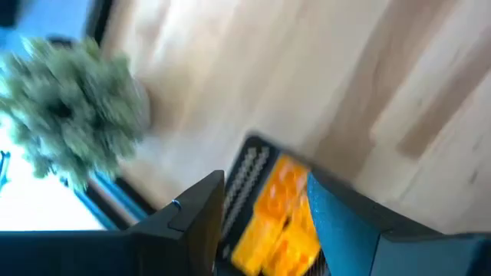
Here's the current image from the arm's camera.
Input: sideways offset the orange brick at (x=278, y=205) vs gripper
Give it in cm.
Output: 1.9 centimetres right.
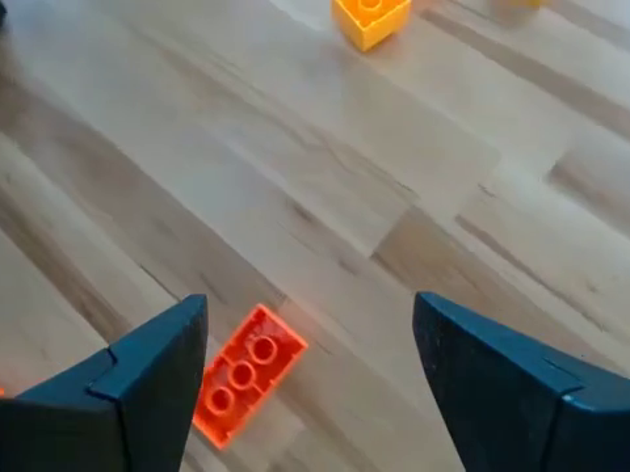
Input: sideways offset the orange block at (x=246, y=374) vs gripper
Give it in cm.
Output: 2.5 centimetres left.
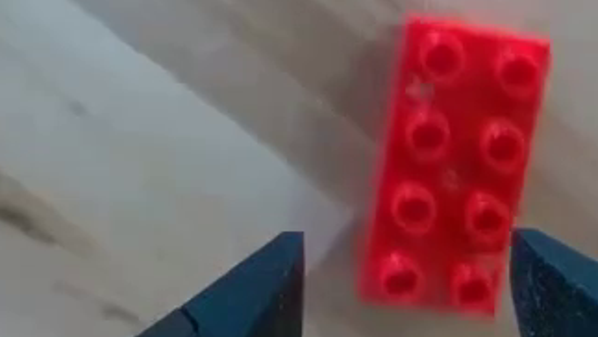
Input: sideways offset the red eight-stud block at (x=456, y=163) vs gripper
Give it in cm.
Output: 1.1 centimetres right.
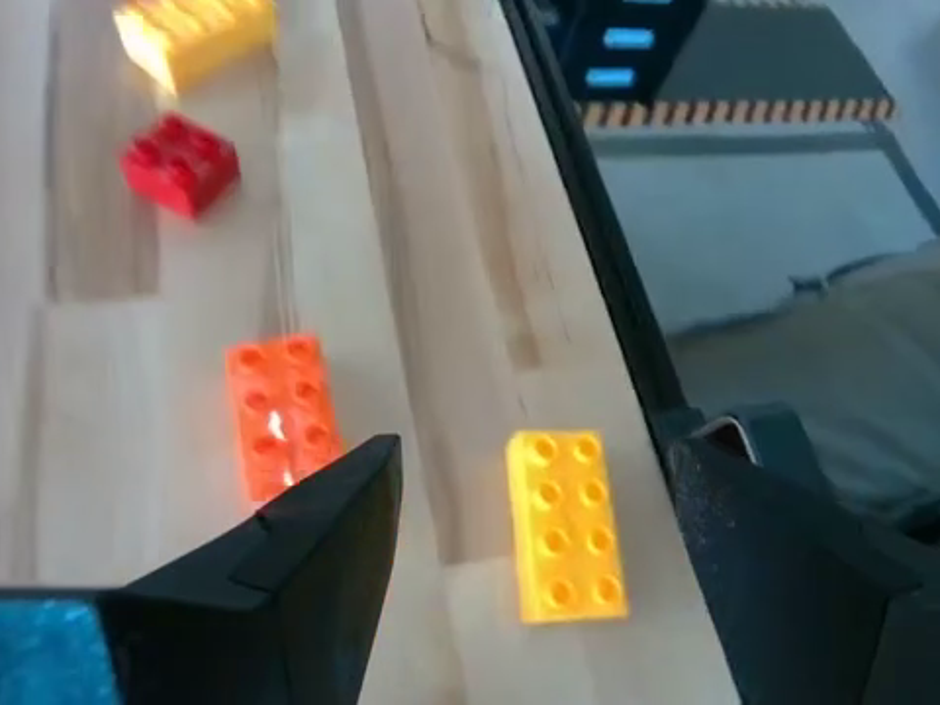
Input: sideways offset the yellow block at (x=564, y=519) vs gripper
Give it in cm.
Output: 1.4 centimetres right.
